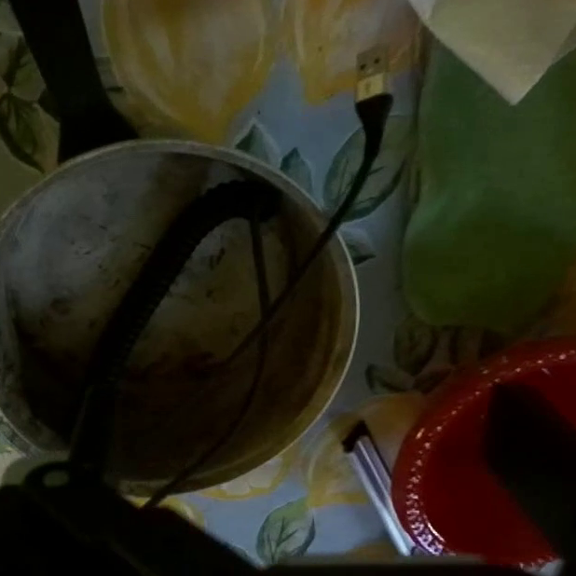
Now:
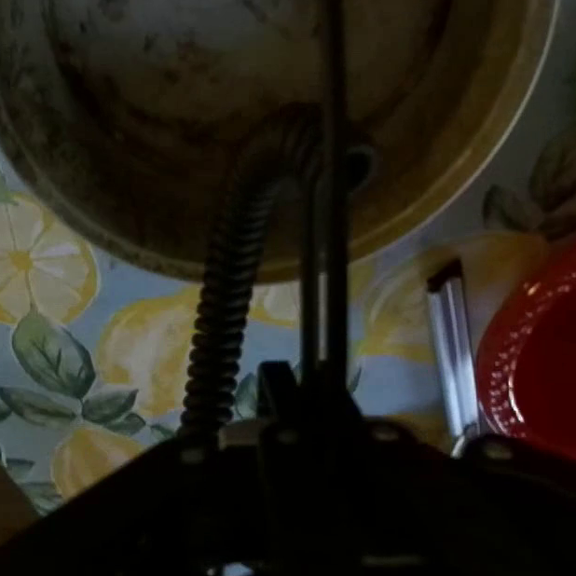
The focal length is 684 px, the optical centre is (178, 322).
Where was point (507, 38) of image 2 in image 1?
[333, 293]
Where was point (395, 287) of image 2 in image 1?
[320, 451]
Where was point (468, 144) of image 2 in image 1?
[329, 362]
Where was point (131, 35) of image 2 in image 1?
[78, 322]
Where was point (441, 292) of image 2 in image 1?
[355, 449]
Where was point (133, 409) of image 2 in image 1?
out of view
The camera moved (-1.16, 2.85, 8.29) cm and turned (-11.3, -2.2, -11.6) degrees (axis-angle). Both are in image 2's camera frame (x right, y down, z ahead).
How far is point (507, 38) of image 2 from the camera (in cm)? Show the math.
Same point in image 1: (333, 293)
Lens distortion: small
Without the rotation = (333, 293) rotated by (11.3, 2.2, 11.6) degrees = (382, 191)
Shift in y = 191 − 38 = 153 px
Pixels from centre = 191 − 322 = -131 px
Depth = (focal length × move down − pixels from centre × move ahead) ÷ shift = (684 × 2.85 − (-131) × 8.29) ÷ 153 = (1949.4 − (-1085.99)) ÷ 153 = 3035.39 ÷ 153 = 19.8 cm
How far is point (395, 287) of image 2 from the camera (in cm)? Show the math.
Same point in image 1: (320, 451)
Lens distortion: small
Without the rotation = (320, 451) rotated by (11.3, 2.2, 11.6) degrees = (329, 344)
Shift in x = 329 − 395 = -66 px
Pixels from centre = 329 − 178 = 151 px
Depth = (focal length × move right − pixels from centre × move ahead) ÷ shift = (684 × (-1.16) − 151 × 8.29) ÷ (-66) = (-793.44 − 1251.79) ÷ (-66) = -2045.23 ÷ (-66) = 31.0 cm
